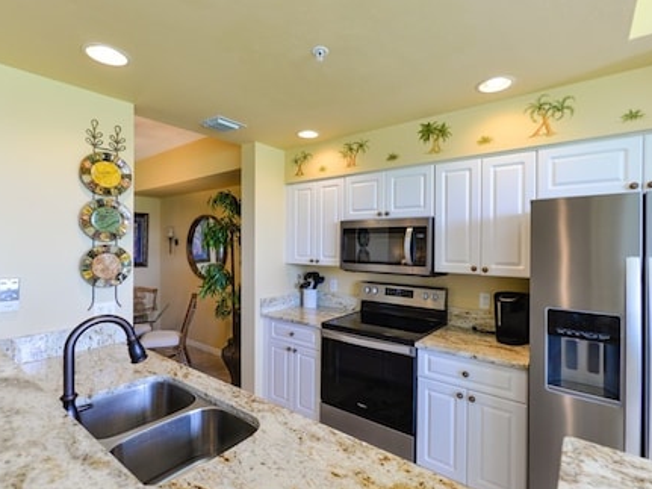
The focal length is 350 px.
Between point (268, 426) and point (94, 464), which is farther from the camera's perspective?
point (268, 426)

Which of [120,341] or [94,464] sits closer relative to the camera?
[94,464]

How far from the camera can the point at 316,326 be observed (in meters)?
2.69

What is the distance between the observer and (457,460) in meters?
2.02

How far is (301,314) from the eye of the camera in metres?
3.08

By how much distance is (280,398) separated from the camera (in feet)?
9.63

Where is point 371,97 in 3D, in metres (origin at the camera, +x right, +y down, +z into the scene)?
(0.28, -0.89, 2.13)

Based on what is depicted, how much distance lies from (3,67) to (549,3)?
97.6 inches

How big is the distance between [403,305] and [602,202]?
159 centimetres

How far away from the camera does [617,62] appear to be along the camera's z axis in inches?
66.8

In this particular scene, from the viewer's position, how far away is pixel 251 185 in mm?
3086

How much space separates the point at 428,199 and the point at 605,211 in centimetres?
107

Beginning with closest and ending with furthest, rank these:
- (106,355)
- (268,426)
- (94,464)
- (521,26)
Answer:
(94,464), (268,426), (521,26), (106,355)

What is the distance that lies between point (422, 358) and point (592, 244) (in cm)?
109

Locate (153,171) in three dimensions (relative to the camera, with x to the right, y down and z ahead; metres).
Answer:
(-2.17, -0.91, 4.47)

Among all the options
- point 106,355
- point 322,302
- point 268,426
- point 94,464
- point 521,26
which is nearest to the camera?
point 94,464

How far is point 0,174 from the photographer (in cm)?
179

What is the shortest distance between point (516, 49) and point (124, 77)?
76.5 inches

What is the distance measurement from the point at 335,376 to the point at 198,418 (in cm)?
135

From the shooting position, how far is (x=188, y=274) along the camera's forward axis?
201 inches

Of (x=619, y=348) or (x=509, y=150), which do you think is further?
(x=509, y=150)

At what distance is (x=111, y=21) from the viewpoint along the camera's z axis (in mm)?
1404

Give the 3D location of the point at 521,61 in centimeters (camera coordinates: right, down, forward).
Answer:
(94, -88, 169)
